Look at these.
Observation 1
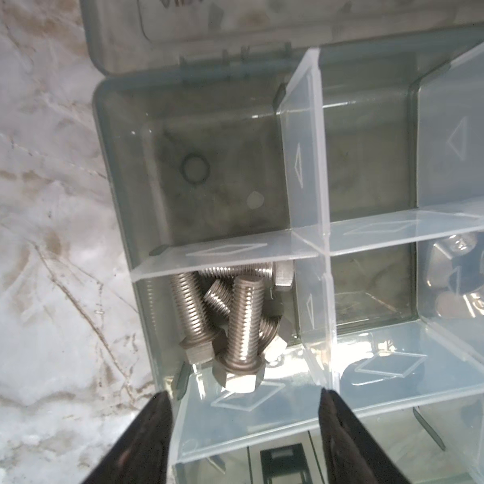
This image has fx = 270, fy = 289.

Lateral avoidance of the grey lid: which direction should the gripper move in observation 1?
right

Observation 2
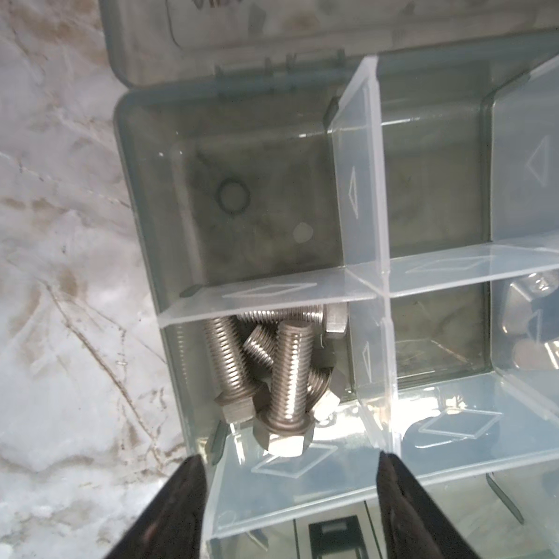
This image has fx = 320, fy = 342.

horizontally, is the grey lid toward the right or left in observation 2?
left

